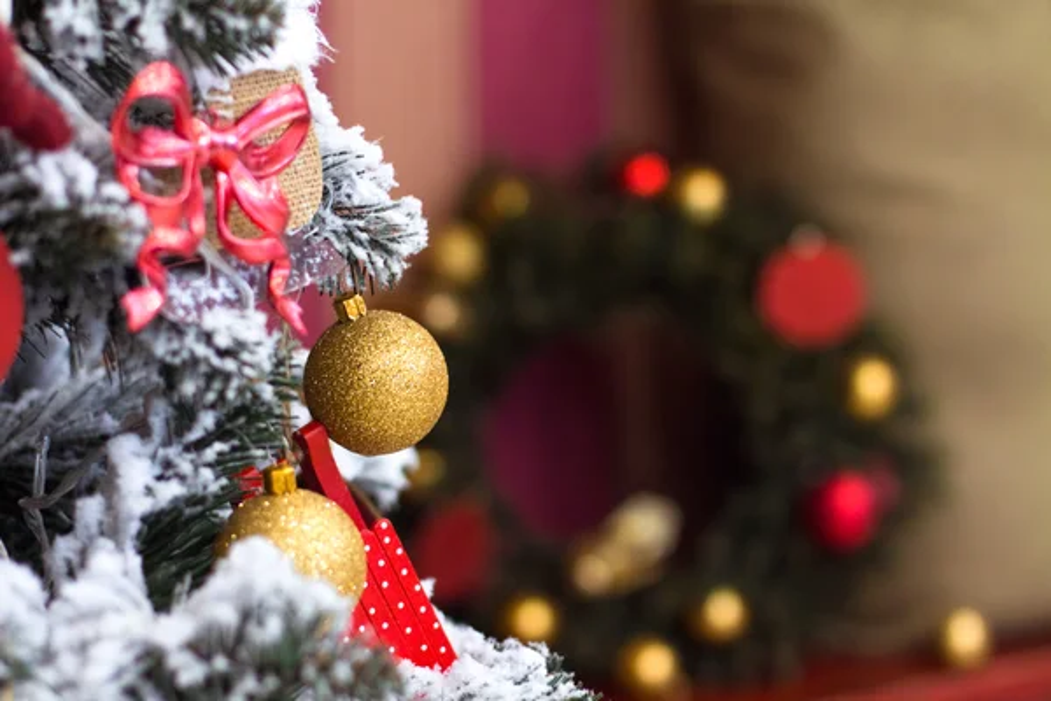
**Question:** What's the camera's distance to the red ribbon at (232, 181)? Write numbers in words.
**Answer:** Seven hundred thirty-three millimetres.

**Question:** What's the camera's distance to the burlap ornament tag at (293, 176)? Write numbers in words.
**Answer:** Seven hundred sixty-two millimetres.

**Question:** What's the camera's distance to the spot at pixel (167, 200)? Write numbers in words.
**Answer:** Seven hundred nine millimetres.

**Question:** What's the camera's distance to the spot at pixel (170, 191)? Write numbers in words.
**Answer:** Seven hundred twenty-two millimetres.

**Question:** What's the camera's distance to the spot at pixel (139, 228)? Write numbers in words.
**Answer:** Six hundred ninety millimetres.

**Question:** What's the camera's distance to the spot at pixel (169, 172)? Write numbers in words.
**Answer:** Seven hundred twenty-nine millimetres.

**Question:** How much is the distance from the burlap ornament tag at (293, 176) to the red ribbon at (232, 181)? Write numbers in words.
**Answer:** Thirty-six millimetres.

